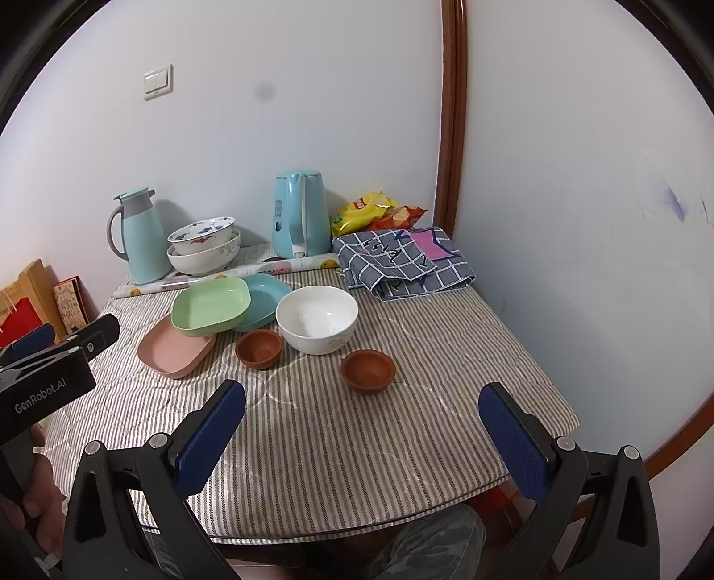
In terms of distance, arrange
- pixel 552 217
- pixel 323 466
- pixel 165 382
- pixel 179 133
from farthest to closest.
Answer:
pixel 179 133, pixel 552 217, pixel 165 382, pixel 323 466

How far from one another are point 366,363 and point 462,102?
725 millimetres

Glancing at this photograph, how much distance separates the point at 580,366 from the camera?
39.7 centimetres

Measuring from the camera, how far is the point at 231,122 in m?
0.527

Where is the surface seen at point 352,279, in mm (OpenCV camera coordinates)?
(-21, -49, 545)

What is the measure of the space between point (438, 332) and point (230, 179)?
2.060 feet

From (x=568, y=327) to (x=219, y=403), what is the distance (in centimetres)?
56.9

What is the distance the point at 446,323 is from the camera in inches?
18.64

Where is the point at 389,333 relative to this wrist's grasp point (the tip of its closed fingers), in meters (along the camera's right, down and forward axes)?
(0.043, 0.012, 0.321)

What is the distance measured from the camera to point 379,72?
0.539 metres

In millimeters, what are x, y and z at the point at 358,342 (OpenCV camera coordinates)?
(-6, 60, 428)

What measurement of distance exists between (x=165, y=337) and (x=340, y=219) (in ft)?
1.598

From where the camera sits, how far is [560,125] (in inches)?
13.01

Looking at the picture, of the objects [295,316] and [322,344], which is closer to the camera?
[322,344]

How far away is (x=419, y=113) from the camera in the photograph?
2.070 ft

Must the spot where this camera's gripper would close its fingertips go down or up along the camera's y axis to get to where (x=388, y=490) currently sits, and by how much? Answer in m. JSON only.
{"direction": "down", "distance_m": 0.166}

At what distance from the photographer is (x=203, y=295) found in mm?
449

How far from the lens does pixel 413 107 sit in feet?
2.023

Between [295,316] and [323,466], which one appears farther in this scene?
[295,316]

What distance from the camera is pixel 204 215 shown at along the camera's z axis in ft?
2.097

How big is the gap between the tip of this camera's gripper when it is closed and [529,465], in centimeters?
8.5

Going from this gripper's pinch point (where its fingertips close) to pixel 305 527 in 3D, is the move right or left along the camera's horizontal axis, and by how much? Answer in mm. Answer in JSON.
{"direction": "left", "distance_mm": 59}

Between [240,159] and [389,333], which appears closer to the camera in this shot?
[389,333]

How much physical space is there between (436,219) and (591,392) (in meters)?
0.665

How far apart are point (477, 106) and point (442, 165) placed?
218mm

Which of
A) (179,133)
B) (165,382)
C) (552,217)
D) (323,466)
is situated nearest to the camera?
(323,466)

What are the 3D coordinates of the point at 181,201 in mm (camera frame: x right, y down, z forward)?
(-495, -281, 596)
